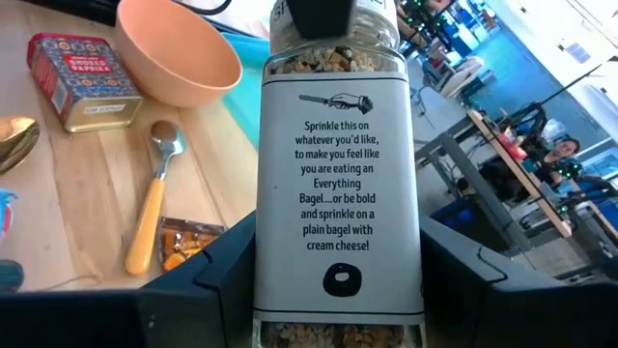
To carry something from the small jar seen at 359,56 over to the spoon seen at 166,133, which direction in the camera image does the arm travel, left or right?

Left

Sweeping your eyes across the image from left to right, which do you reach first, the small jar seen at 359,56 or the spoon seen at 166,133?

The spoon

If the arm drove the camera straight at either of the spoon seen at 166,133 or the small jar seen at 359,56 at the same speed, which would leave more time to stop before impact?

The spoon

